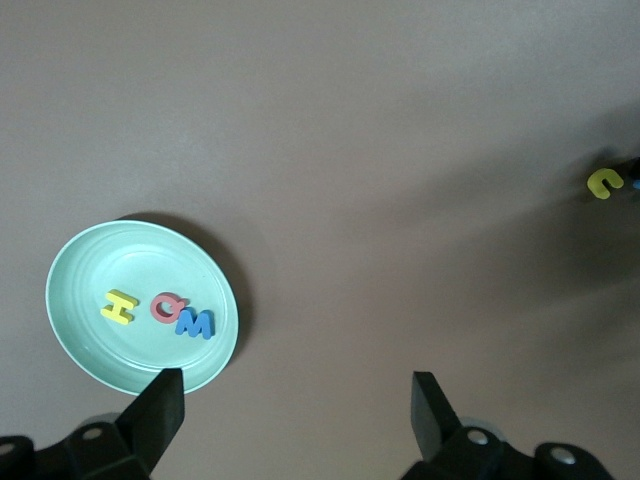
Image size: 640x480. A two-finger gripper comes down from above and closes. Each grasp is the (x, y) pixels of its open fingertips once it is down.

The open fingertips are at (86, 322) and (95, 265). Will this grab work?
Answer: No

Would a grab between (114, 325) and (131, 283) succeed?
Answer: Yes

